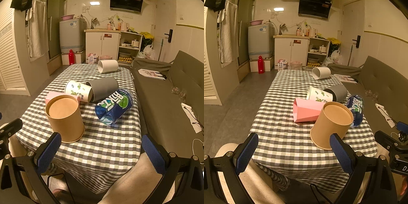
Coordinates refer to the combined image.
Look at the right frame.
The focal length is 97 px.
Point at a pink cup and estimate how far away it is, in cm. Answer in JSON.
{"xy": [306, 111], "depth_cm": 24.4}
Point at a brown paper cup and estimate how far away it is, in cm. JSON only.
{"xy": [332, 124], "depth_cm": 16.9}
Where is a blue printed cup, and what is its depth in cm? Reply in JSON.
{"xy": [356, 108], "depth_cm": 23.9}
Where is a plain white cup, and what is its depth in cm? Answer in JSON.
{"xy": [321, 72], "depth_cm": 48.6}
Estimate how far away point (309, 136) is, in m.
0.24
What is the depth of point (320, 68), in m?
0.50
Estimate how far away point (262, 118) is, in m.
0.28
